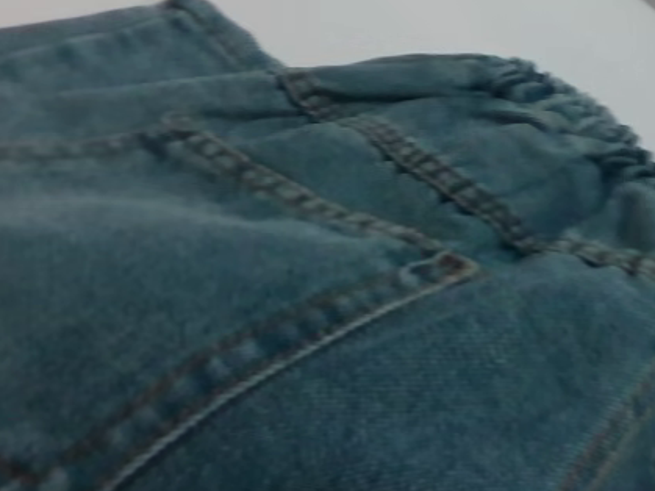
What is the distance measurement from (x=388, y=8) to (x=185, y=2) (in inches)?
5.78

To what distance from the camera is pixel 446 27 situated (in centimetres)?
49.0

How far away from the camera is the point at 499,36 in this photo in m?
0.515

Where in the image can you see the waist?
(571, 124)

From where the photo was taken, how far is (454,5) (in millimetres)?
517

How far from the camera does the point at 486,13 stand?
1.752 ft

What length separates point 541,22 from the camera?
1.843 ft

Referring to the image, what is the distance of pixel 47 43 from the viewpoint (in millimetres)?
300

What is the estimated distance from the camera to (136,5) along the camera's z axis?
0.349 m

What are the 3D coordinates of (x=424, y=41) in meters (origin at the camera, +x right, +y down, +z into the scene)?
(0.047, -0.100, 0.463)

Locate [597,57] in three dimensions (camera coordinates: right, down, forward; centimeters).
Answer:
(15.9, -11.1, 56.2)

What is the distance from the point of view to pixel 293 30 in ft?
1.331

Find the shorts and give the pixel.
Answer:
[288,302]
